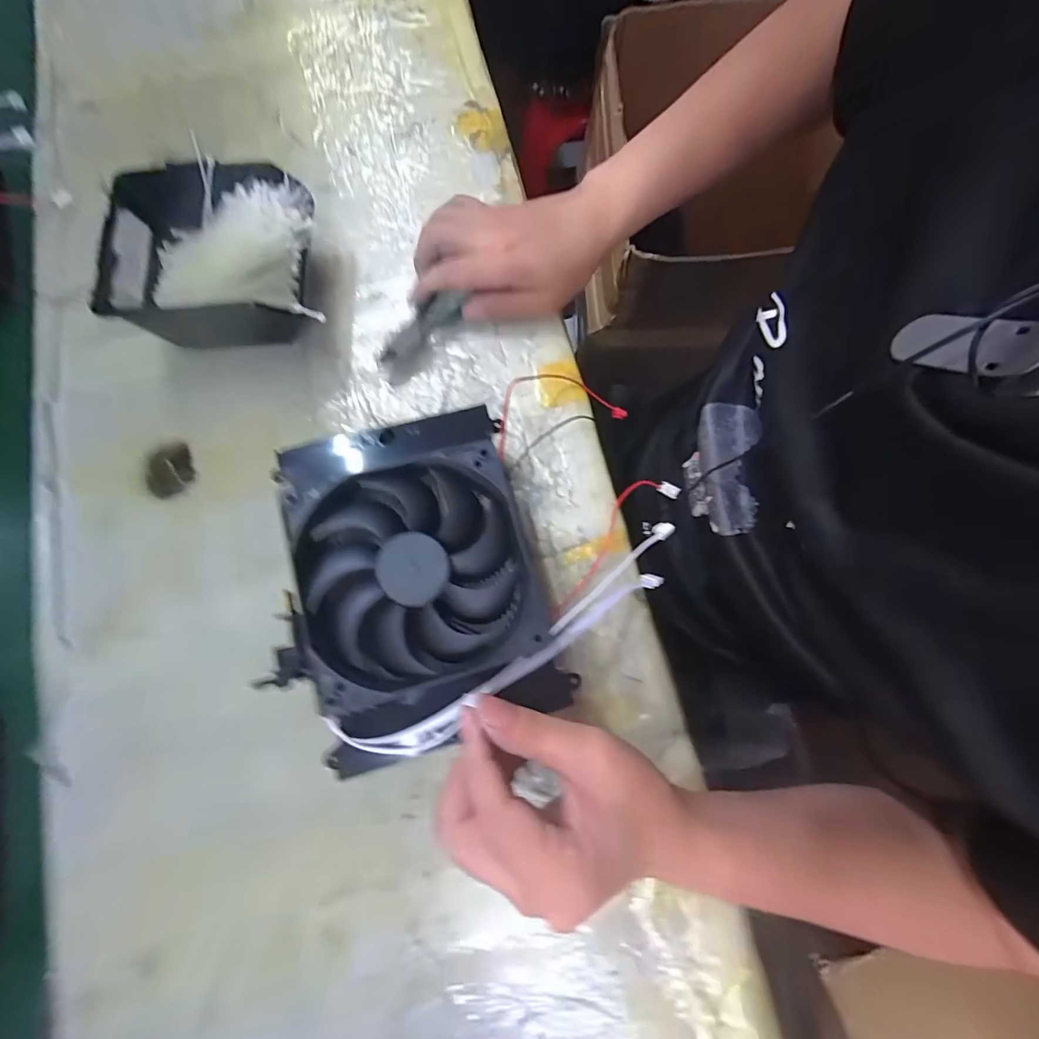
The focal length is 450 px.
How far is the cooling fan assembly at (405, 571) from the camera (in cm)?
24.7
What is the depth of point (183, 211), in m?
0.308
